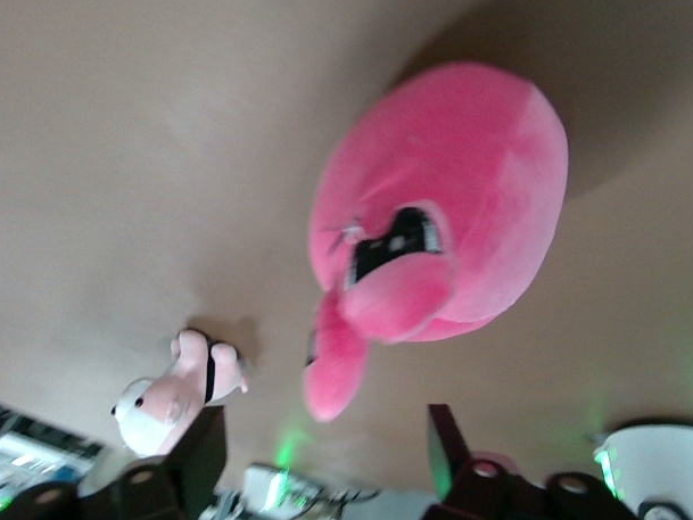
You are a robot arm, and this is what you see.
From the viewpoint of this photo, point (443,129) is 8.7 inches away.
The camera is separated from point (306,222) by 16.5 inches.
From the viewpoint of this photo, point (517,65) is 10.4 inches away.
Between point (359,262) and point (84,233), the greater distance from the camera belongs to point (84,233).
